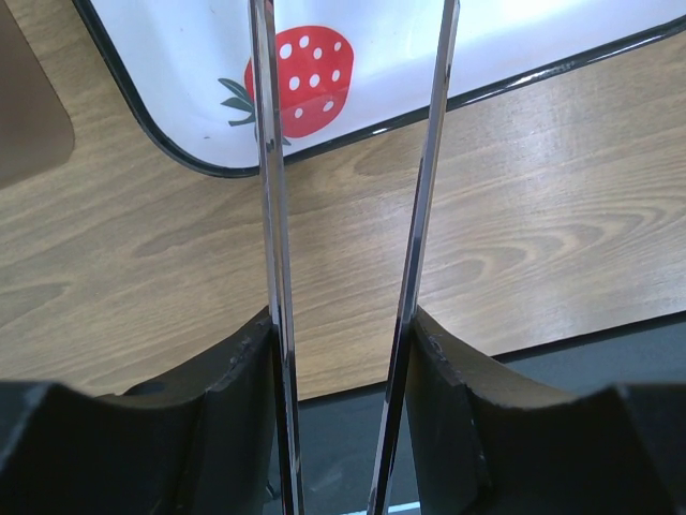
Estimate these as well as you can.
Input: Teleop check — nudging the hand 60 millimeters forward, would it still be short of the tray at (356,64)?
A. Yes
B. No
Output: A. Yes
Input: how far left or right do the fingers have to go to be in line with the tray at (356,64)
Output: 7 millimeters right.
